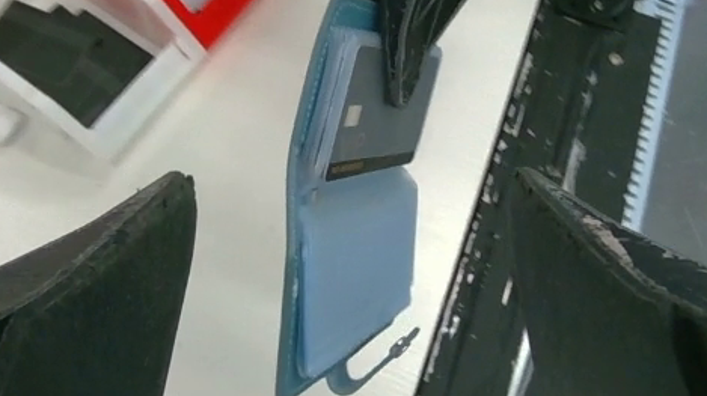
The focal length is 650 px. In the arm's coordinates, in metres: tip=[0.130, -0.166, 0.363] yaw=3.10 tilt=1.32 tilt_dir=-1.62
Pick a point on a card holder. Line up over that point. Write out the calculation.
Card holder: pixel (350, 214)
Where the gripper would land: (338, 278)
Gap right in the picture: about 0.004 m
Gap up in the picture: about 0.025 m
Picture right, in the arm's axes = (cos(yaw), sin(yaw)) = (cos(3.10), sin(3.10)) = (-0.999, 0.042)
Picture up, in the arm's axes = (-sin(yaw), cos(yaw)) = (-0.042, -0.999)
Move = gap right * picture right + gap up * picture up = 0.004 * (-0.999, 0.042) + 0.025 * (-0.042, -0.999) = (-0.005, -0.025) m
New position = tip + move = (0.130, -0.166) + (-0.005, -0.025) = (0.125, -0.191) m
Length of the move = sqrt((-0.005)^2 + (-0.025)^2) = 0.025 m
Already lined up (within 0.02 m)? 0.025 >= 0.02, so no
